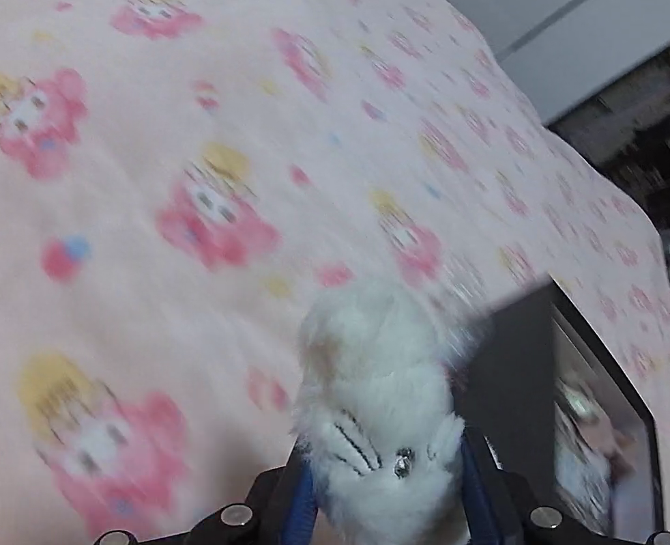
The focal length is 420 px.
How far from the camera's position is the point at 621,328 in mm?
702

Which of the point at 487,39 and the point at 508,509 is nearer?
the point at 508,509

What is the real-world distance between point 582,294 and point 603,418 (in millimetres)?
307

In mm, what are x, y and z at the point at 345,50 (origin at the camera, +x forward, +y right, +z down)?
(493, 6, -291)

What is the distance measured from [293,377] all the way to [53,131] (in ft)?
0.732

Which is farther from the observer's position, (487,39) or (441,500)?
(487,39)

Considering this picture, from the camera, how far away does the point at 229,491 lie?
185 millimetres

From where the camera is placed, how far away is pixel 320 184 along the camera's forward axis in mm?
346

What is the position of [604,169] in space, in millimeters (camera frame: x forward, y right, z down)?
(1728, 1306, -560)

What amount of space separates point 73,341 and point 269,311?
0.125 metres

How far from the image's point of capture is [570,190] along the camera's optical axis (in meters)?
0.893

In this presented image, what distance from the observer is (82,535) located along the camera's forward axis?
0.128 m

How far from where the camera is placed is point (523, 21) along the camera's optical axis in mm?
1453

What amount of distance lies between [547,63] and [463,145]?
1.406 meters

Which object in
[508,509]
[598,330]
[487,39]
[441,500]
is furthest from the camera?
[487,39]

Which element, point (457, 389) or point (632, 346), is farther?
point (632, 346)

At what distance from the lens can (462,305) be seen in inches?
15.64

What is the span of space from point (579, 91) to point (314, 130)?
175.5cm

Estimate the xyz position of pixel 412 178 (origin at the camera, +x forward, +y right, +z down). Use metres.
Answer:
(0.450, 0.083, -0.105)

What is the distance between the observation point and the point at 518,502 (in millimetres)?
73

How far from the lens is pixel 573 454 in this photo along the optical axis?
0.350 meters

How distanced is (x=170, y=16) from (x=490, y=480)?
0.402 m

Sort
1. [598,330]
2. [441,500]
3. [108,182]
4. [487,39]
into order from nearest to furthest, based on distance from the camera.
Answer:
[441,500]
[108,182]
[598,330]
[487,39]
